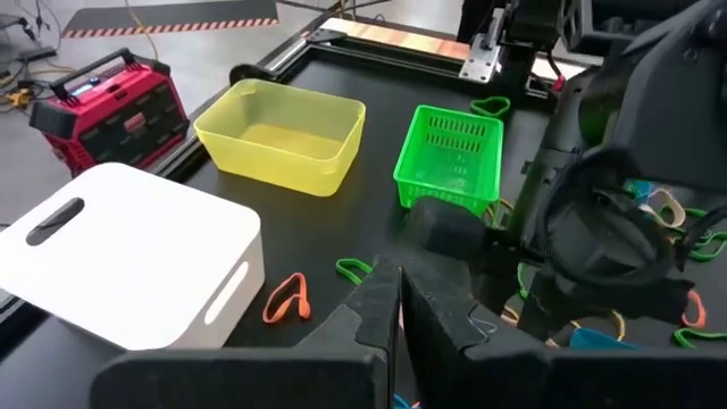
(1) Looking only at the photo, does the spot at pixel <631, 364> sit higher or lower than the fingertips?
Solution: Lower
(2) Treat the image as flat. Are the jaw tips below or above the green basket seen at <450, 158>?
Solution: Below
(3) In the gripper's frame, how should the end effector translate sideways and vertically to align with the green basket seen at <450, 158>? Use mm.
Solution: Right 102 mm / down 53 mm
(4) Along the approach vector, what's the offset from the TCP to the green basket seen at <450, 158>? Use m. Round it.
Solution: 0.40 m
